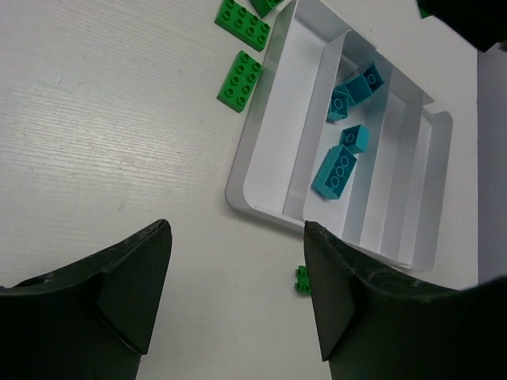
To slide the cyan lego at pixel (x=337, y=168) away from the green lego at pixel (x=245, y=71), which way do I push it, right or left, from the camera's view?
1: right
2: left
1: right

If a scanner swept across the photo starting from its right edge, which would it reach first, the cyan lego at pixel (x=337, y=168) or the green lego at pixel (x=245, y=71)?
1: the cyan lego
2: the green lego
1: the cyan lego

